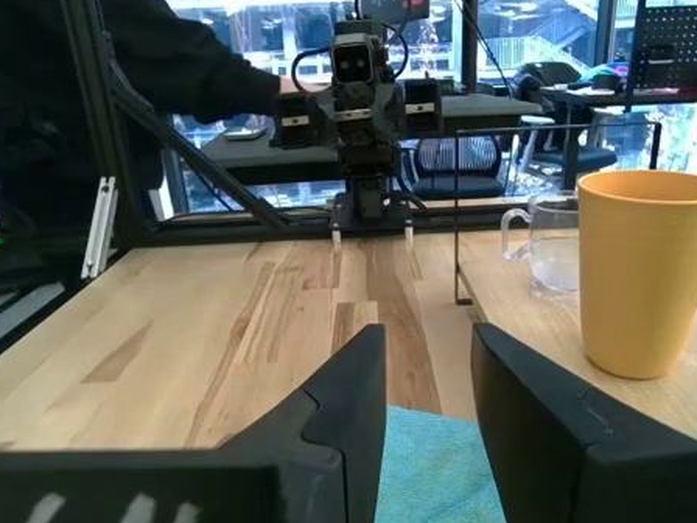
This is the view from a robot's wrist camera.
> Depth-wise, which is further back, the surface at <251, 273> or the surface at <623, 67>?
surface at <623, 67>
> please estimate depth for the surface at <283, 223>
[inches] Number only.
31.3
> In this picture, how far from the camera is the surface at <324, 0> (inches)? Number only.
141.3
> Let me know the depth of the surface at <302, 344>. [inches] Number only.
19.2
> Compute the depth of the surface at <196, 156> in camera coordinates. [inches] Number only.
29.9
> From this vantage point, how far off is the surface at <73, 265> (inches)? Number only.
30.0
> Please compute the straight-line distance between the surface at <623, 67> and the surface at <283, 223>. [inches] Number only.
97.5
